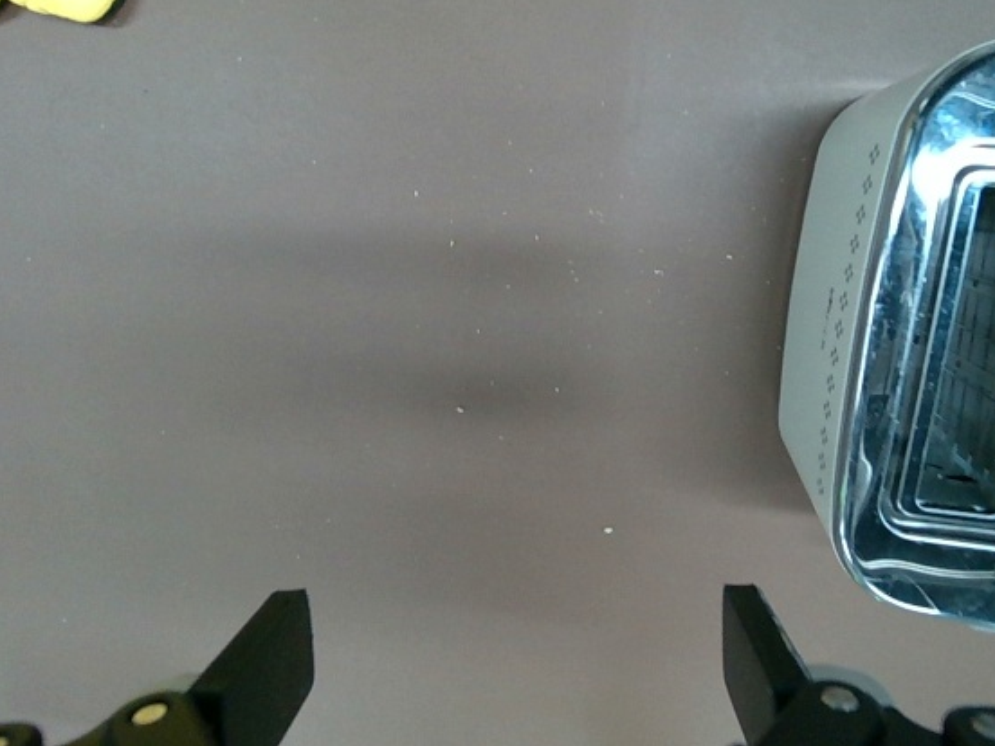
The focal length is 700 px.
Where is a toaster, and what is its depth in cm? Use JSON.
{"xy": [958, 391], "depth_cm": 36.1}
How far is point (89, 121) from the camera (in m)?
0.503
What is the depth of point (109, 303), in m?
0.533
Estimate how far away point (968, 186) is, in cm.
26.9
